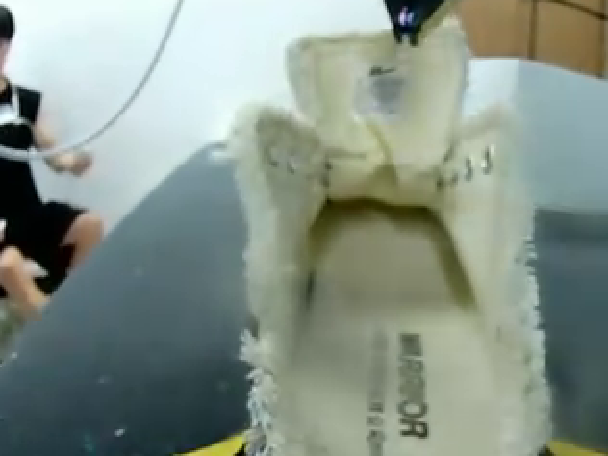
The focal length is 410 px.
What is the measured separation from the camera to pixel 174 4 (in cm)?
135.3

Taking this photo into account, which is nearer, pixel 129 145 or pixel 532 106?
pixel 532 106

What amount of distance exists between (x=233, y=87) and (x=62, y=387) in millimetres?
1454

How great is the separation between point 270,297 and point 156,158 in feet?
5.338

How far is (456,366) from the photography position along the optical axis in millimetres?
118

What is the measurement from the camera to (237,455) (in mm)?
93

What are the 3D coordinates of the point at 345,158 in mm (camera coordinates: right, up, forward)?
(17, 31, 178)

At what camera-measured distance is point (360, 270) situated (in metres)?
0.157

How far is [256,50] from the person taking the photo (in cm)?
141.8

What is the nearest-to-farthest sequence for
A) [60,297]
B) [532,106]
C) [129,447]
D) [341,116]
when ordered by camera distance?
[129,447] → [341,116] → [60,297] → [532,106]

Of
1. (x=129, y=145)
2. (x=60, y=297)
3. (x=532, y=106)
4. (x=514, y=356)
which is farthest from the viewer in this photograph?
(x=129, y=145)

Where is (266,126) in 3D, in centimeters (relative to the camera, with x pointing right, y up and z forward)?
(-1.3, 3.3, 13.2)

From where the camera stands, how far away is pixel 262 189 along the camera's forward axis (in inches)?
4.73

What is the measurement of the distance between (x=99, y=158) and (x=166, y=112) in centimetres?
36.6

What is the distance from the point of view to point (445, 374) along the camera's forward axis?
117mm

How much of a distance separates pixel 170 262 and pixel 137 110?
1475 mm

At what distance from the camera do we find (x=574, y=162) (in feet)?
1.098

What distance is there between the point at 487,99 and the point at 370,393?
362 millimetres

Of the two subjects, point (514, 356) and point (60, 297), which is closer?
point (514, 356)

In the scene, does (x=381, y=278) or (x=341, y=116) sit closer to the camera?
(x=381, y=278)

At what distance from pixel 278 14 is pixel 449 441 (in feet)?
5.050

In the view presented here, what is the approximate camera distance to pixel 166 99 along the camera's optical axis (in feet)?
4.914

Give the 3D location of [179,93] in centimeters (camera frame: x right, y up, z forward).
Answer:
(-49.9, 53.0, 149.1)
